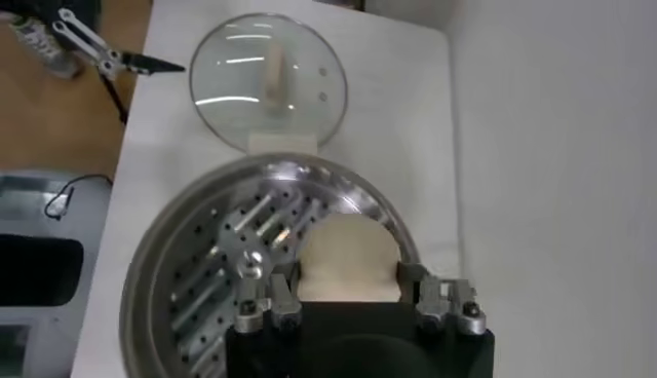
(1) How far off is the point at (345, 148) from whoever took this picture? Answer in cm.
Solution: 60.9 cm or so.
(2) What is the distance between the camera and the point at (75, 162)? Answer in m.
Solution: 1.121 m from the camera.
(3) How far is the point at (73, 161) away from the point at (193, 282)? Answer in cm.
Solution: Close to 106.0 cm.
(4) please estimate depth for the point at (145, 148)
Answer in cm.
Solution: Depth: 53.4 cm.
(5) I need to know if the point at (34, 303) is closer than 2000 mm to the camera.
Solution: Yes.
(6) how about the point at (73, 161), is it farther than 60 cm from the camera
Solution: Yes.
